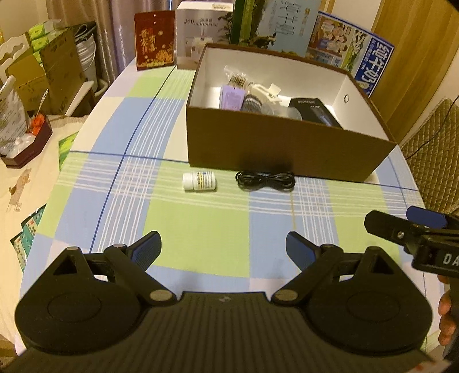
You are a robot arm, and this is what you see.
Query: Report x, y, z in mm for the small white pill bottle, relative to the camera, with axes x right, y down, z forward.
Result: (-34, -3, 304)
